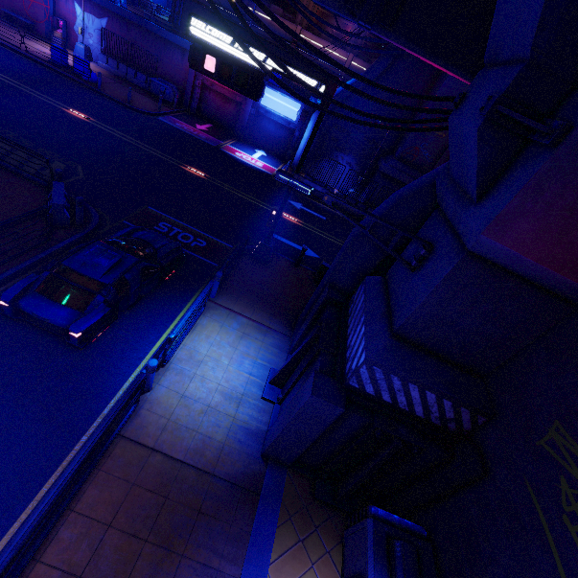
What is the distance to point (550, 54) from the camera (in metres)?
3.56

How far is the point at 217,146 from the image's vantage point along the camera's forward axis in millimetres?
23405

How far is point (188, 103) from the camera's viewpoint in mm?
26672

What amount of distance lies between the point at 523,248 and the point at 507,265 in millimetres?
502

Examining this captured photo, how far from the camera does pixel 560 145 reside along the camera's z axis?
11.4 ft

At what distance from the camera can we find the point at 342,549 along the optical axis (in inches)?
259

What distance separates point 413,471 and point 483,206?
18.5ft

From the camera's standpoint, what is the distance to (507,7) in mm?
4178

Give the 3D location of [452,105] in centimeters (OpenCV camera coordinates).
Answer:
(276, -309, 524)

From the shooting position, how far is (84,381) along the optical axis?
7153 mm

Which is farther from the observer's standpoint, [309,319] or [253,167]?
[253,167]

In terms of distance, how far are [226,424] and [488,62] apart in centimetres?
868

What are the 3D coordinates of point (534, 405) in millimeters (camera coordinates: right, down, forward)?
(4590, 2191, 5842)

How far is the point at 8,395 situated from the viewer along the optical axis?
6.33 m

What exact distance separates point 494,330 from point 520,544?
11.3 feet

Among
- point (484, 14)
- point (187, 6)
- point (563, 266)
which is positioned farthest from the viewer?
point (187, 6)

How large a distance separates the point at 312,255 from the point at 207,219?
18.7 ft

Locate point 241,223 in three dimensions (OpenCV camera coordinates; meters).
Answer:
(-2.50, -3.38, 15.85)

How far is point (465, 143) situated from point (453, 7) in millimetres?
4179

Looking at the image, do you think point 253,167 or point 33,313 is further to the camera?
point 253,167

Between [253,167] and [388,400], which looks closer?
[388,400]

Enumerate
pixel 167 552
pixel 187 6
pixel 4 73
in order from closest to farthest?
pixel 167 552, pixel 187 6, pixel 4 73

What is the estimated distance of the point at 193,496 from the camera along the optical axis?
20.3ft
